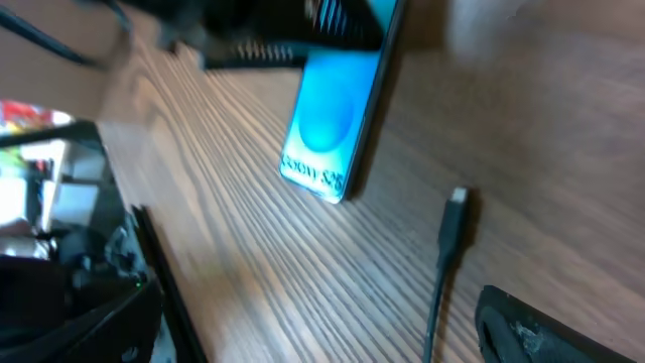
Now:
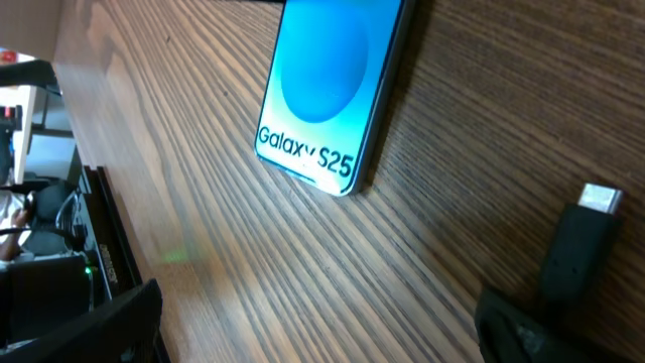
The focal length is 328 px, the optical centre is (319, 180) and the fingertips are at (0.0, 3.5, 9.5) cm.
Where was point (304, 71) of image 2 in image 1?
[315, 118]
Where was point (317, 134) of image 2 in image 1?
[322, 161]
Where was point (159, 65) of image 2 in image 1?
[197, 124]
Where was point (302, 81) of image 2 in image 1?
[313, 125]
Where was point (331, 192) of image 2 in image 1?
[330, 200]
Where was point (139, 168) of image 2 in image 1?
[178, 202]
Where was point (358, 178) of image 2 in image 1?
[346, 191]
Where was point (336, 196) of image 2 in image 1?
[333, 203]
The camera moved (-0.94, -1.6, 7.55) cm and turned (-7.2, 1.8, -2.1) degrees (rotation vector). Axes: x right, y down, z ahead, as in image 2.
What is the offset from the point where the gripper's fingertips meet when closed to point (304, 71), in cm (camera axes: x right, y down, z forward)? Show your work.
Same point in image 1: (315, 118)
Lens distortion: small
Without the rotation = (315, 118) rotated by (7.2, -1.8, 2.1) degrees = (308, 74)
Disparity in x = 308 - 304 = 4 px, too small to triangulate
Depth by eye: about 14.4 cm
Right of the camera = (x - centre x) * depth / focal length = (304 - 319) * 14.4 / 328 = -0.7 cm
Down from the camera = (y - centre y) * depth / focal length = (71 - 180) * 14.4 / 328 = -4.8 cm
Offset = (right, down, depth) - fingertips = (-0.7, -4.8, 14.4) - (0.0, 3.5, 9.5) = (-0.7, -8.3, 4.9) cm
If I closed now, would that point be between the fingertips? no
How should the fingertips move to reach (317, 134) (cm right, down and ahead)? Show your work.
Same point in image 1: (322, 161)
Lens distortion: small, but the point shifts too little to triangulate reliably
Depth by eye: about 13.9 cm
Right of the camera = (x - centre x) * depth / focal length = (317 - 319) * 13.9 / 328 = -0.1 cm
Down from the camera = (y - centre y) * depth / focal length = (134 - 180) * 13.9 / 328 = -1.9 cm
Offset = (right, down, depth) - fingertips = (-0.1, -1.9, 13.9) - (0.0, 3.5, 9.5) = (-0.1, -5.4, 4.4) cm
If I closed now, would that point be between the fingertips? no
